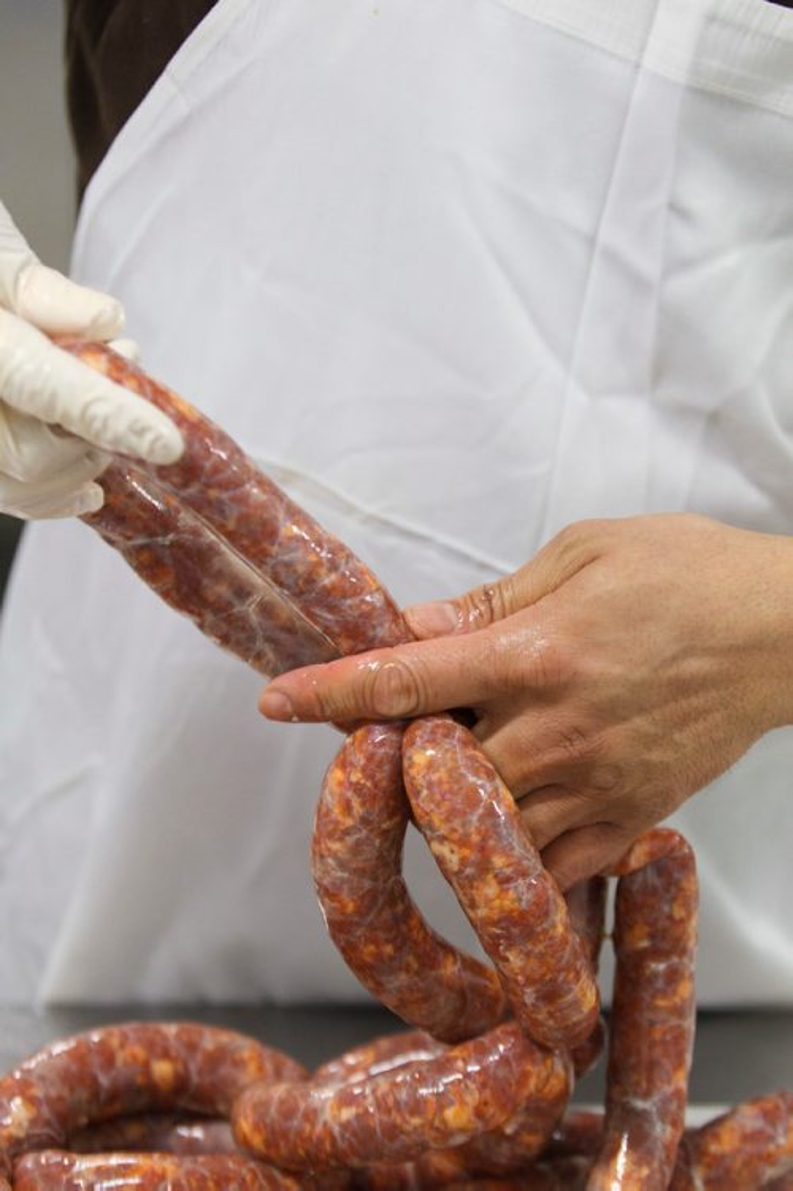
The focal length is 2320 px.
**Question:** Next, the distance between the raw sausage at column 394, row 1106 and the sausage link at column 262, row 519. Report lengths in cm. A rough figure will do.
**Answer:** Looks like 22 cm.

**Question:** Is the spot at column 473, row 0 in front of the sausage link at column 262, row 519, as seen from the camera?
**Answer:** no

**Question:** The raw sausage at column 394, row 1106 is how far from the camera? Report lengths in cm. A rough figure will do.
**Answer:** The camera is 83 cm from the raw sausage at column 394, row 1106.

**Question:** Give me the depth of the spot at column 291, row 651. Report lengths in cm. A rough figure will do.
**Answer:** It's roughly 85 cm from the lens.

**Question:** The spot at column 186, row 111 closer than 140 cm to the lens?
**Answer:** yes

